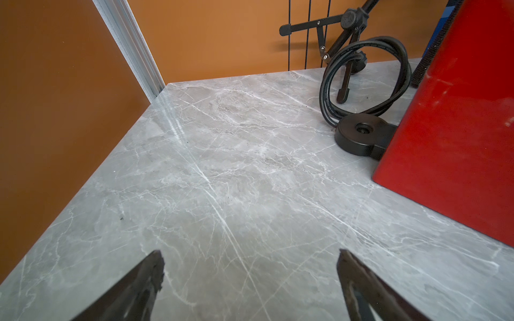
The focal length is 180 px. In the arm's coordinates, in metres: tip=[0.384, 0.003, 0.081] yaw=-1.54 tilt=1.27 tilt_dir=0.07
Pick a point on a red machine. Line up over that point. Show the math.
Red machine: at (459, 139)
Where the gripper would land: (262, 291)
Gap right in the picture ≈ 0.148 m
Gap up in the picture ≈ 0.066 m
Picture right, in the arm's axes = (cos(yaw), sin(yaw)) = (cos(-1.54), sin(-1.54)) = (0.031, -1.000)
Picture up, in the arm's axes = (-sin(yaw), cos(yaw)) = (1.000, 0.031)
Move = gap right * picture right + gap up * picture up = 0.148 * (0.031, -1.000) + 0.066 * (1.000, 0.031) = (0.071, -0.146) m
New position = tip + move = (0.384, 0.003) + (0.071, -0.146) = (0.455, -0.143) m
Length of the move = sqrt(0.071^2 + (-0.146)^2) = 0.162 m
Lined up already (within 0.02 m)? 0.162 >= 0.02, so no
